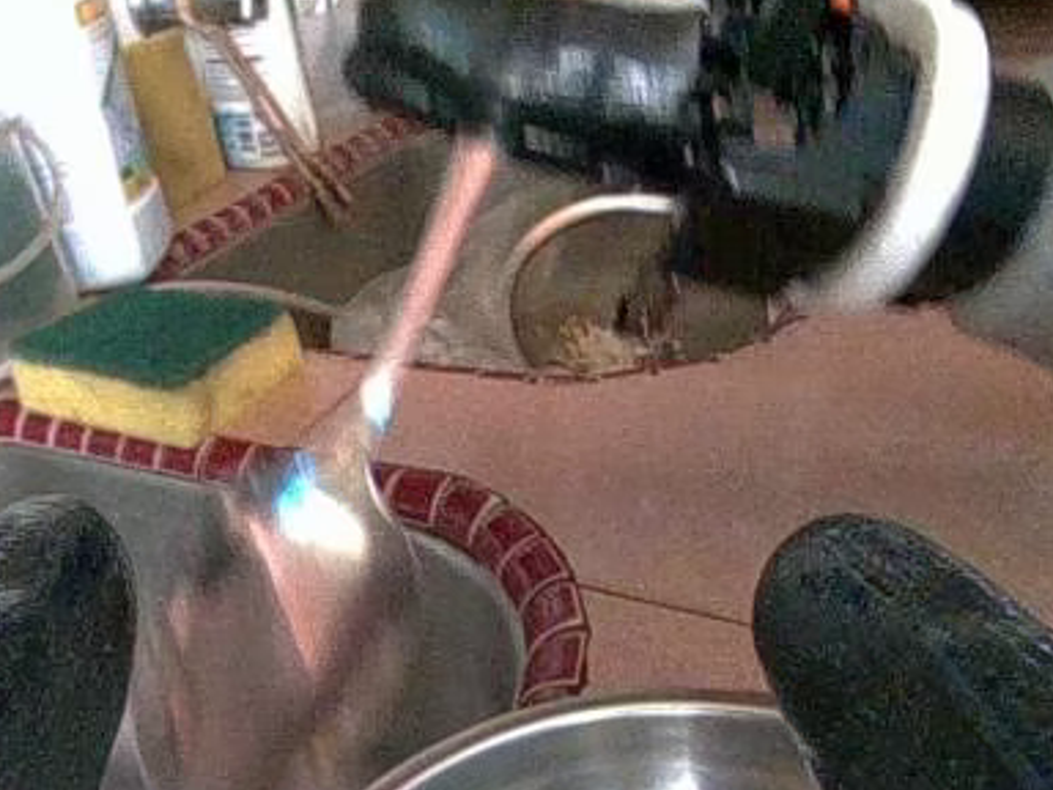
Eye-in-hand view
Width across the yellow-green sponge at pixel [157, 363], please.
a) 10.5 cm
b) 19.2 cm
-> a
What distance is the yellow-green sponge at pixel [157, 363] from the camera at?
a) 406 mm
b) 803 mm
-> a
